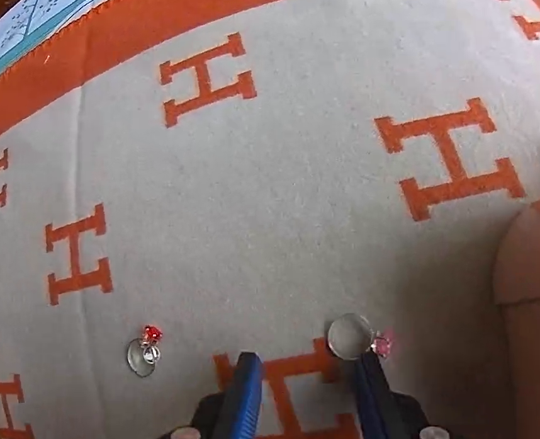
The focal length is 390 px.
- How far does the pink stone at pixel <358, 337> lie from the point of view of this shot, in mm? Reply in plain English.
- The z-distance from the camera to the pink stone at pixel <358, 337> is 125 mm.
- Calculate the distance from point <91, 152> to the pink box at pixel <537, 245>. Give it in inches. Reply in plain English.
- The Euclidean distance from point <91, 152> to the pink box at pixel <537, 245> measures 7.8 in.
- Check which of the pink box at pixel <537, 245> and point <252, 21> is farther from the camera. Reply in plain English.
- When the pink box at pixel <537, 245> and point <252, 21> are compared by camera distance, the farther is point <252, 21>.
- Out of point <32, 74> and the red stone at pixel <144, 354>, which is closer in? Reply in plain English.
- Of point <32, 74> and the red stone at pixel <144, 354>, the shallower in depth is the red stone at pixel <144, 354>.
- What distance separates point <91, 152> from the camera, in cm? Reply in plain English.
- The camera sees point <91, 152> at a depth of 18.7 cm.
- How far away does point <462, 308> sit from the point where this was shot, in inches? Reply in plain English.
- Along the camera's viewing axis, point <462, 308> is 4.6 in out.
